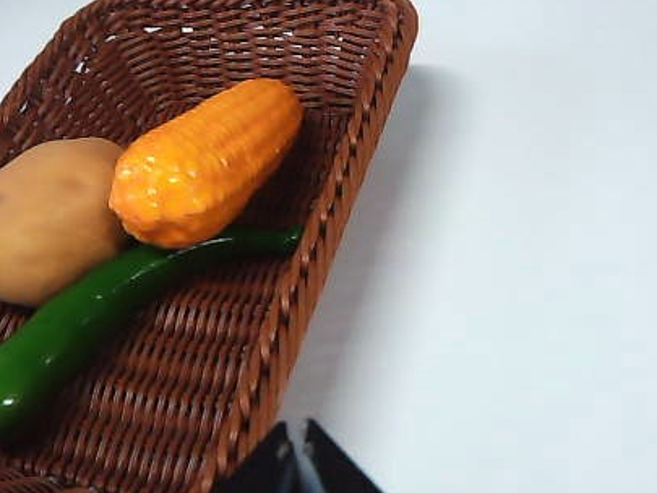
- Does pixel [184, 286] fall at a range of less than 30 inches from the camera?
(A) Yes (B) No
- A
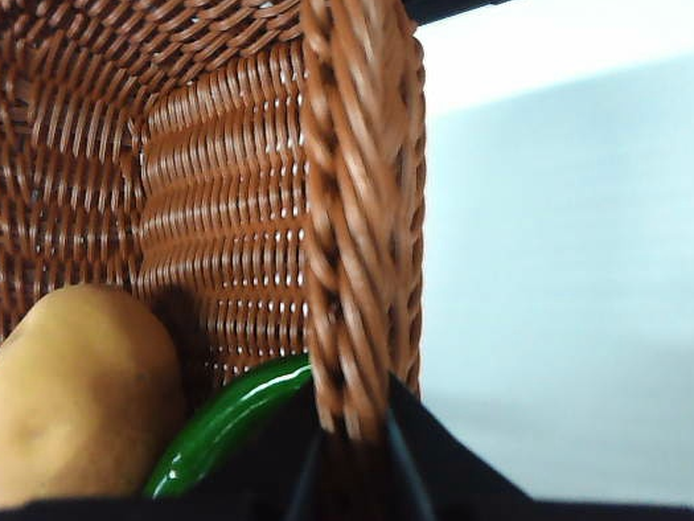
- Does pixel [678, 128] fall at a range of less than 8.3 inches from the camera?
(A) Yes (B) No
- B
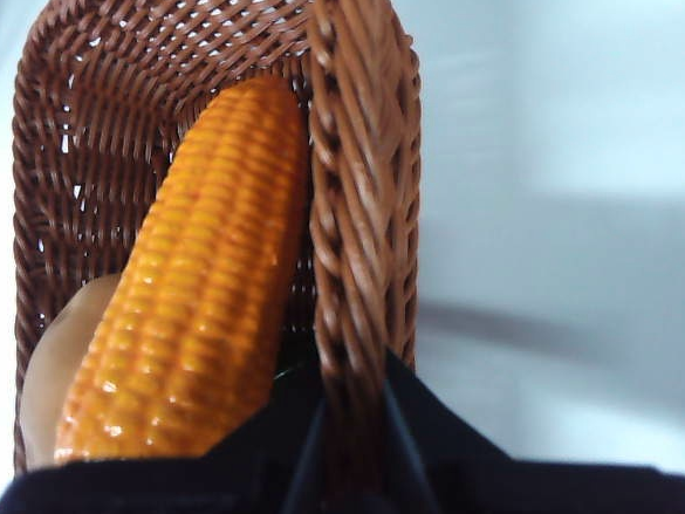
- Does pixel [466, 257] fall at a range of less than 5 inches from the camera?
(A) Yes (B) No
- B
